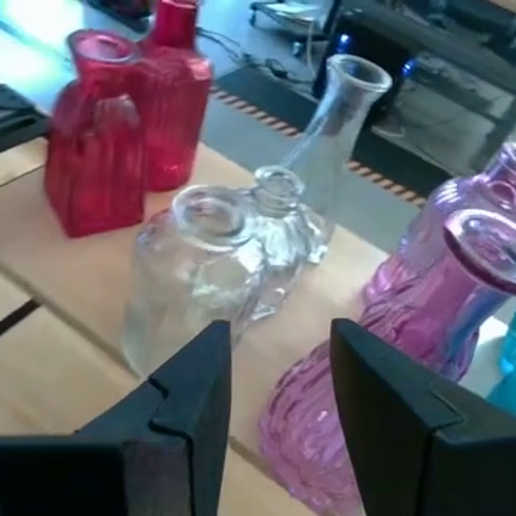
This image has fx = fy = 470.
Query: From end to end, how long is the red vase at (x=95, y=155), in mm?
Result: 115 mm
Query: Let's figure out how wide the red vase at (x=95, y=155) is. (Unit: mm)
Result: 51 mm
Query: Calculate the distance from the red vase at (x=95, y=155) to the purple vase at (x=499, y=191). (Unit: mm)
Result: 216 mm
